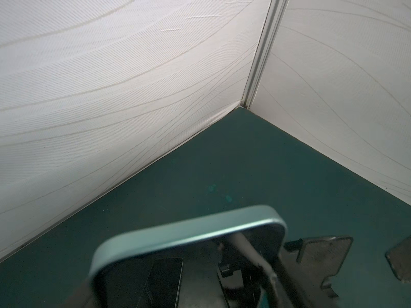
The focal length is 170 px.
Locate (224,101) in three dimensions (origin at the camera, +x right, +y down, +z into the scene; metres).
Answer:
(0.057, -0.154, 0.542)

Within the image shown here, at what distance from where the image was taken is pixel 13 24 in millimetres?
143

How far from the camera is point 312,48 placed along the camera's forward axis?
1.478ft

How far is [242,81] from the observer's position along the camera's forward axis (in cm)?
55.0

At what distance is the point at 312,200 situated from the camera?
0.402 metres

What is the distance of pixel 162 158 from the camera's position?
42.5cm

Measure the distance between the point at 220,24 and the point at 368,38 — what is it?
12.25 inches

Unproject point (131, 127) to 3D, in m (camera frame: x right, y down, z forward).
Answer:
(-0.142, -0.046, 0.320)

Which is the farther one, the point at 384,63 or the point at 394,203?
the point at 394,203

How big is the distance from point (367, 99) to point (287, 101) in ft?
0.585

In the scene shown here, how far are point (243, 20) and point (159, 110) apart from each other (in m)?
0.269

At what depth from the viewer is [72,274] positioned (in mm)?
263

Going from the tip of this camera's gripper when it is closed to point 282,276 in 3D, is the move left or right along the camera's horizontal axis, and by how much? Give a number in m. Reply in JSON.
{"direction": "right", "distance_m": 0.036}

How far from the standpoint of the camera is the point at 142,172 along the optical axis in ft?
1.283

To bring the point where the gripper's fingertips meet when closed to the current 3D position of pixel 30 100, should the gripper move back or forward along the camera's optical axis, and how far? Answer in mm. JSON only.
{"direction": "forward", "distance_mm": 88}

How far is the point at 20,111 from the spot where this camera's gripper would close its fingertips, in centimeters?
24.0

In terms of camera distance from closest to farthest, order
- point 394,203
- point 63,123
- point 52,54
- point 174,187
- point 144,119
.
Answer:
point 52,54, point 63,123, point 144,119, point 174,187, point 394,203

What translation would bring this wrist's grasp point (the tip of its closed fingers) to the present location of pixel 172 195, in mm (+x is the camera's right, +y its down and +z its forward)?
(-63, 33, 273)

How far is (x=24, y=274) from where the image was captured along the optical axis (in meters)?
0.253

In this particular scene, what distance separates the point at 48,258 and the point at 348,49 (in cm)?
70.3

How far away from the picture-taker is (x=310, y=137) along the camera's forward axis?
56.7 centimetres

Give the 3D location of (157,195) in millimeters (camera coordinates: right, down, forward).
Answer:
(-103, 80, 363)

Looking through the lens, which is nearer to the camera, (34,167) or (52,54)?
(52,54)

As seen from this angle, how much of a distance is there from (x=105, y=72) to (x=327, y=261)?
37.3cm

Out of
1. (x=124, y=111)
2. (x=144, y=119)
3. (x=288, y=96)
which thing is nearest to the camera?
(x=124, y=111)

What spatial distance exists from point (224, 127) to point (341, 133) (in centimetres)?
31.6
